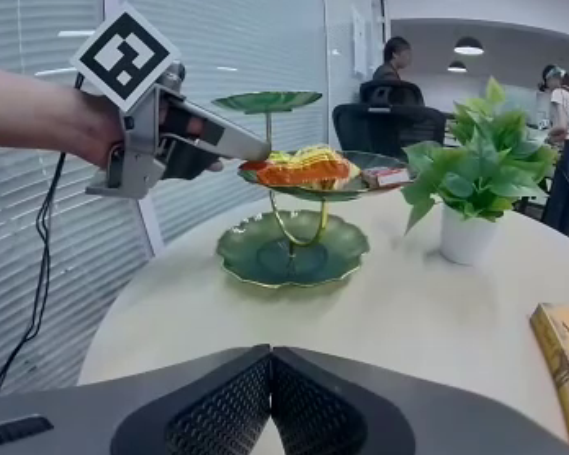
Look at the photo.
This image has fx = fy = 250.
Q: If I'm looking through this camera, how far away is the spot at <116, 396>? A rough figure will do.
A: 0.05 meters.
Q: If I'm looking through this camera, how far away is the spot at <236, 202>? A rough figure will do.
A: 0.80 meters.
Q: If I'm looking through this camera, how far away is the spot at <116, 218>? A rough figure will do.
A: 0.47 meters.
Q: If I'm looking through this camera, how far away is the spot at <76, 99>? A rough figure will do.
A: 0.16 meters.
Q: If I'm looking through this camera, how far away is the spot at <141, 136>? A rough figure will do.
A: 0.18 meters.
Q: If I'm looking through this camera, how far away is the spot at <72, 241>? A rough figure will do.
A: 0.39 meters.
